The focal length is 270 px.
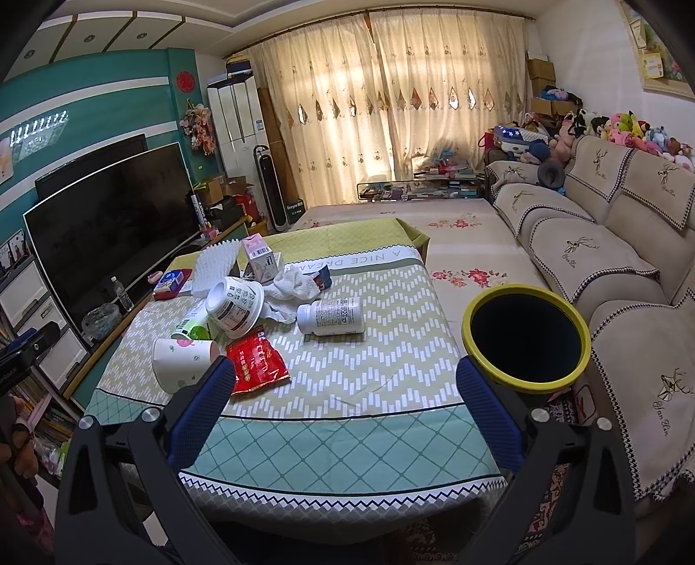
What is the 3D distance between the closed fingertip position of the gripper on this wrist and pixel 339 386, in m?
0.171

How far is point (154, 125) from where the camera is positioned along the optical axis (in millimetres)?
1583

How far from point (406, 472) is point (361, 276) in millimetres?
324

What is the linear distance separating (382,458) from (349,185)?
2889 millimetres

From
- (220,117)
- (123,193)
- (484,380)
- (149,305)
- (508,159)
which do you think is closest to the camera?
(484,380)

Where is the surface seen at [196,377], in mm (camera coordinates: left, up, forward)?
(180, -113, 277)

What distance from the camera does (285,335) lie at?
367 millimetres

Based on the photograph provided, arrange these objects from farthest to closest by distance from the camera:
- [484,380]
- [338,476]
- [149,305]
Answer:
[149,305]
[338,476]
[484,380]

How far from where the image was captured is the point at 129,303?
3.975 feet

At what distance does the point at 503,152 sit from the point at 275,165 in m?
2.212

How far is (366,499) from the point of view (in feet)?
0.574

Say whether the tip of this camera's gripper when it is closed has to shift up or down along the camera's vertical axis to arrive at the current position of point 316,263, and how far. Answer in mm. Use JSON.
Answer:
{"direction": "up", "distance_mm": 78}

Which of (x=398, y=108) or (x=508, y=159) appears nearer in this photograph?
(x=508, y=159)

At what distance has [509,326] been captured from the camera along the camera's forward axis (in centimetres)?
44.0

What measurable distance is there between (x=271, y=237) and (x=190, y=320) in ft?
1.077

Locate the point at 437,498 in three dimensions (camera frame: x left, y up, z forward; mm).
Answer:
(-79, -179, 161)

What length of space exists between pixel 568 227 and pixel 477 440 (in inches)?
50.91

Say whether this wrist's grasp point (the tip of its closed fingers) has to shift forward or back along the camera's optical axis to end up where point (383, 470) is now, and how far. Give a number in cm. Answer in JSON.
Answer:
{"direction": "forward", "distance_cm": 6.6}

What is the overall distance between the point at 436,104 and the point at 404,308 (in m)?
2.697

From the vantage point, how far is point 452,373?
26.7cm

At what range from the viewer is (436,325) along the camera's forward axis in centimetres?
33.1

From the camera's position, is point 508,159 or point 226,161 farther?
point 226,161

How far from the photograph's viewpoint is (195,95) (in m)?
1.884

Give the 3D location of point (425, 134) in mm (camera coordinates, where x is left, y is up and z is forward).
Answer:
(-852, 1575, 2389)

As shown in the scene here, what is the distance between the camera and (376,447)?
21.7 cm

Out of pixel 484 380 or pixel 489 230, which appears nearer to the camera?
pixel 484 380

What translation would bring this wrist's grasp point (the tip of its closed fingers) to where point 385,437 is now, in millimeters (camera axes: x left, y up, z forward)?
(-38, -109, 93)
